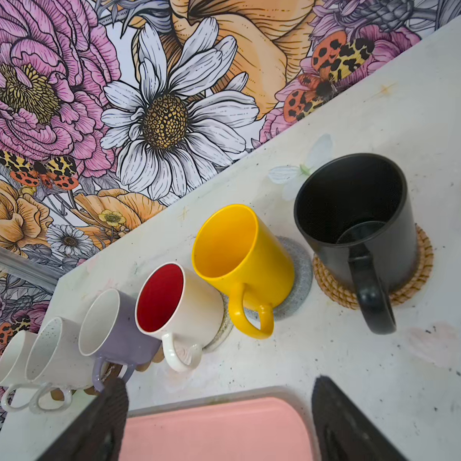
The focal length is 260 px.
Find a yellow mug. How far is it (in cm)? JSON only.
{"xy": [248, 256], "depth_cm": 22.8}
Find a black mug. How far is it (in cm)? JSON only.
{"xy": [353, 216], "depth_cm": 26.3}
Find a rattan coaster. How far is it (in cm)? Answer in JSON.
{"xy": [340, 295], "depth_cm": 26.4}
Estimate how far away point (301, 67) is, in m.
0.411
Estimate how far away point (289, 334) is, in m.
0.282
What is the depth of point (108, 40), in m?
0.379
